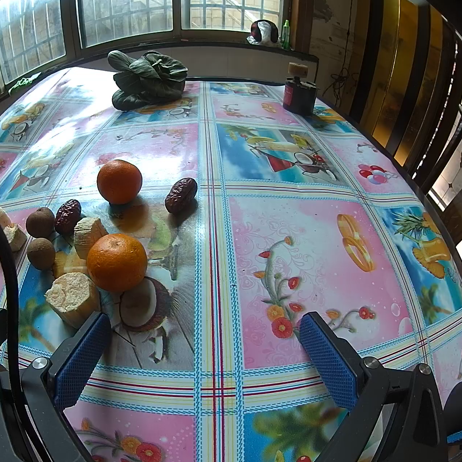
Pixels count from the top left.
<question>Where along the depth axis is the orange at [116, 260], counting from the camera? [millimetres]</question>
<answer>108 millimetres or so.</answer>
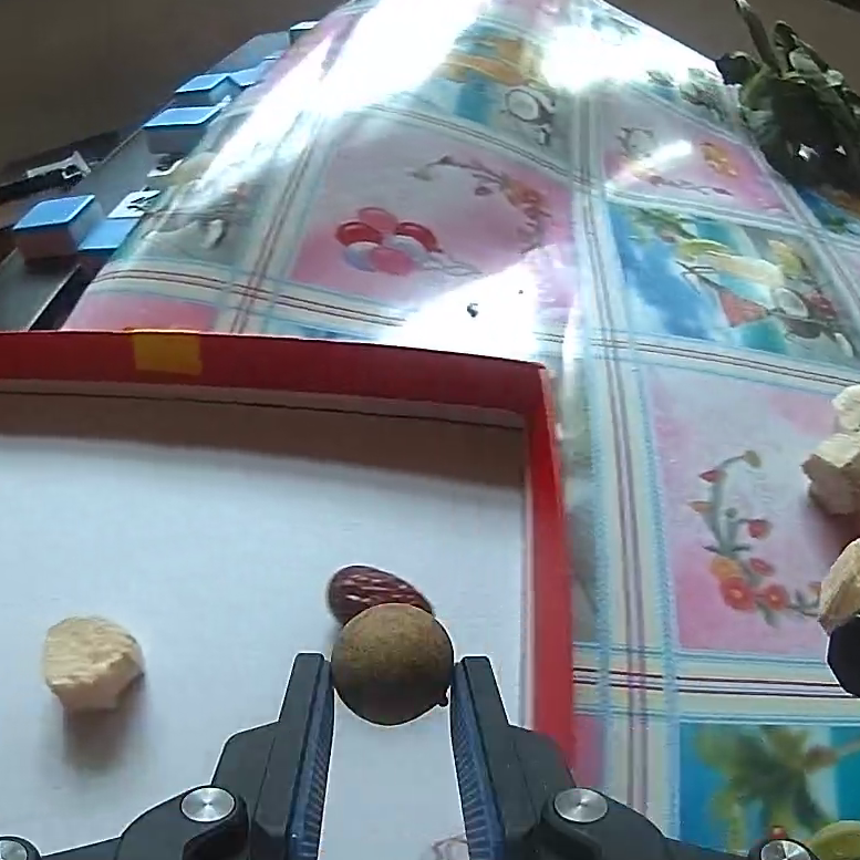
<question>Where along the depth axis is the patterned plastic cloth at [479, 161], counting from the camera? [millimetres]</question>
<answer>324 millimetres or so.</answer>
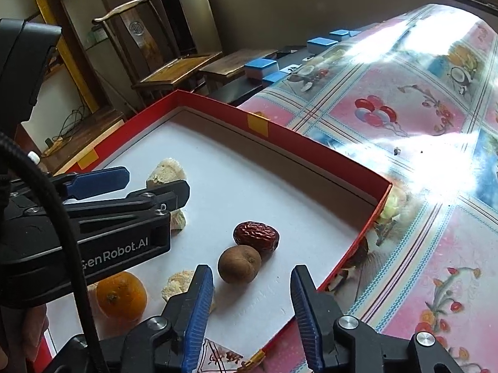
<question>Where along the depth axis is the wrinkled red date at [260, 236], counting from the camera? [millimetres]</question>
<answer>157 millimetres or so.</answer>
